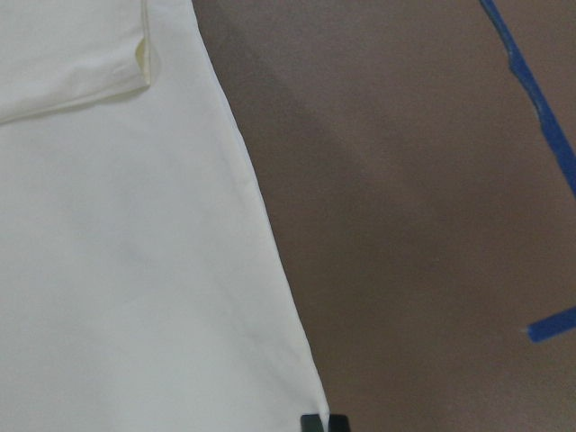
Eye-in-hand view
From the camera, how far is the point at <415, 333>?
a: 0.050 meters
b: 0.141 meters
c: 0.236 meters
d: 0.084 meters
c

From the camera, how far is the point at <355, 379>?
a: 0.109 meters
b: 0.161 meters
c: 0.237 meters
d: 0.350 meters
c

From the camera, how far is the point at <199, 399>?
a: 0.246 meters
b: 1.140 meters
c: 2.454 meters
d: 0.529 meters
a

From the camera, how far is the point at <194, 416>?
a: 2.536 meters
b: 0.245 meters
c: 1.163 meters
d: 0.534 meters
b

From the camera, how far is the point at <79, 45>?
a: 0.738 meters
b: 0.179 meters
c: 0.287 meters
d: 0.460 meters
c

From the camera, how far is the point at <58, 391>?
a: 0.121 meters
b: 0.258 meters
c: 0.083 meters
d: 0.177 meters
b

